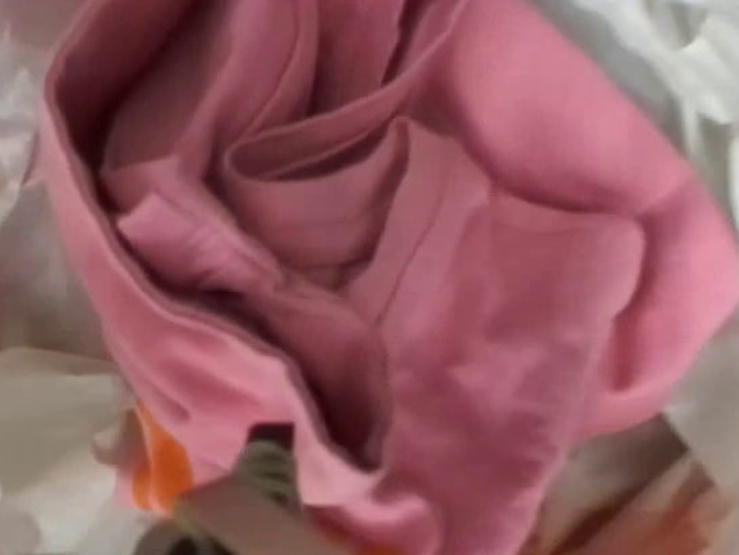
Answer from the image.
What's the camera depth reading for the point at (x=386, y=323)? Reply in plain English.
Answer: It's roughly 9.4in from the lens.
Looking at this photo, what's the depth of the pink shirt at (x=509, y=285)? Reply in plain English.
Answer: Approximately 9.8in.
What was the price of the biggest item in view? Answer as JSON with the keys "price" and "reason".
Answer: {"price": null, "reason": "The photo doesn't show what it cost, so I can't tell."}
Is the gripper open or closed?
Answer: Can't tell from this view
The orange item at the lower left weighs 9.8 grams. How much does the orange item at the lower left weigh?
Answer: The orange item at the lower left weighs 9.8 grams.
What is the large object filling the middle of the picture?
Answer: It is a crumpled piece of pink cloth, which looks like a garment.
